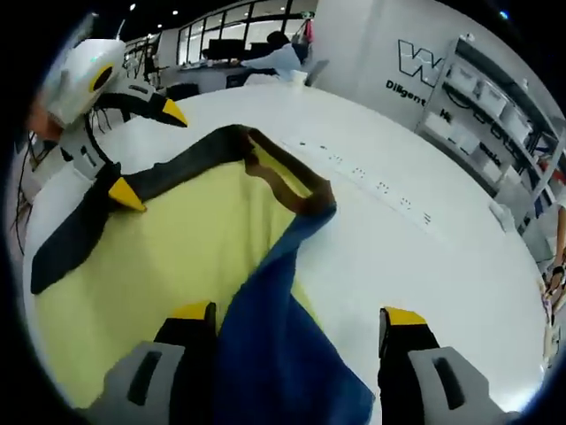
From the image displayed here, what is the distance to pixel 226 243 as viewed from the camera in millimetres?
150

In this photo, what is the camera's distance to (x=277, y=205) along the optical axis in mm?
184

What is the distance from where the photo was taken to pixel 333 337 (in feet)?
0.39

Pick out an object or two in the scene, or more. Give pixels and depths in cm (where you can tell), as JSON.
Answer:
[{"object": "white table", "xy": [398, 257], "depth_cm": 17.6}, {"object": "grey sleeve", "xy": [177, 174], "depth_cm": 18.2}, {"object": "person", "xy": [279, 57]}, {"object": "yellow garment", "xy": [177, 239], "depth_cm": 14.2}]

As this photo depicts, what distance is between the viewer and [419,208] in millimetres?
243

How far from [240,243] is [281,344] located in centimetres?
8.9

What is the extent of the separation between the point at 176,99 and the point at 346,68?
217.3 cm

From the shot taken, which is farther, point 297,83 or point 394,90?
point 394,90

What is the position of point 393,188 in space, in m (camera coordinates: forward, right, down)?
(0.262, 0.156, -0.051)

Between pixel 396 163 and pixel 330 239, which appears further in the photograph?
pixel 396 163

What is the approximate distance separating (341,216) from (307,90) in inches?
28.39

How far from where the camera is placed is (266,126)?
0.32m

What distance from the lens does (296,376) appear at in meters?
0.09

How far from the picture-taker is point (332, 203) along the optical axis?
163 millimetres

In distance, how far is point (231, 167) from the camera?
0.702ft

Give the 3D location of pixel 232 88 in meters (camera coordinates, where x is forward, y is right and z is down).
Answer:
(0.535, -0.227, -0.485)

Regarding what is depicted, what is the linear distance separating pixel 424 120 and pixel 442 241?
1.71m

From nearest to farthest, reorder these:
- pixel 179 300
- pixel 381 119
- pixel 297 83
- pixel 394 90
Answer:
pixel 179 300 → pixel 381 119 → pixel 297 83 → pixel 394 90
